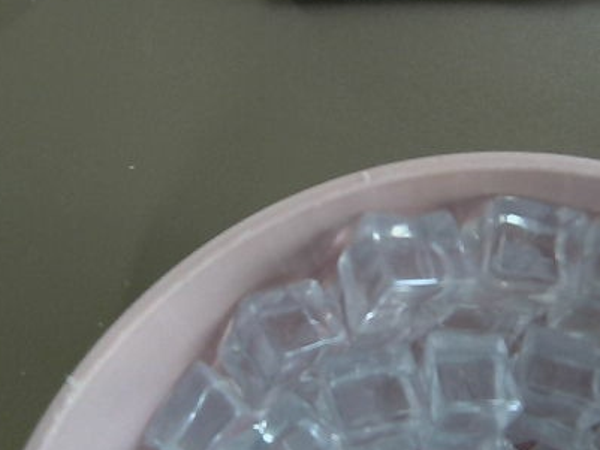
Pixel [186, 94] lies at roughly 24.7 centimeters from the camera.
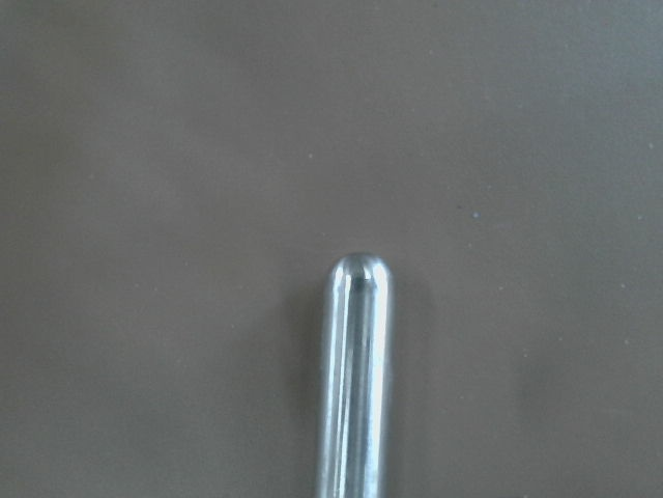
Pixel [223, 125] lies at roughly 17.5 centimeters from the camera.
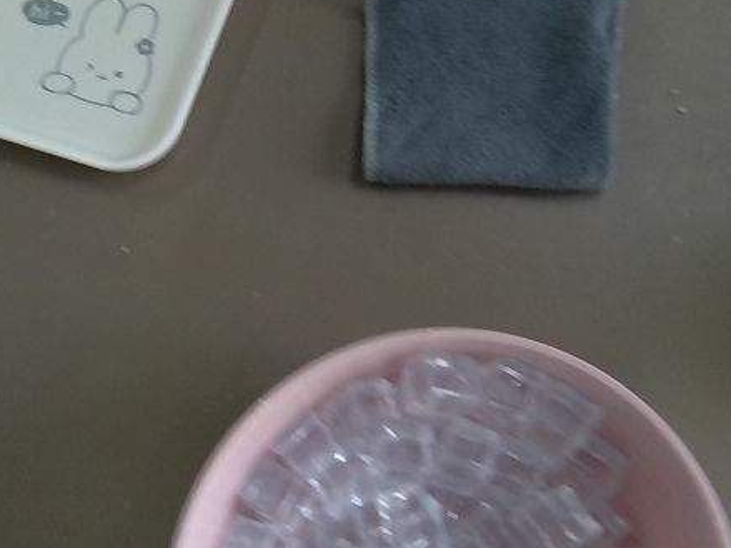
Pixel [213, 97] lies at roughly 41.9 centimeters from the camera.
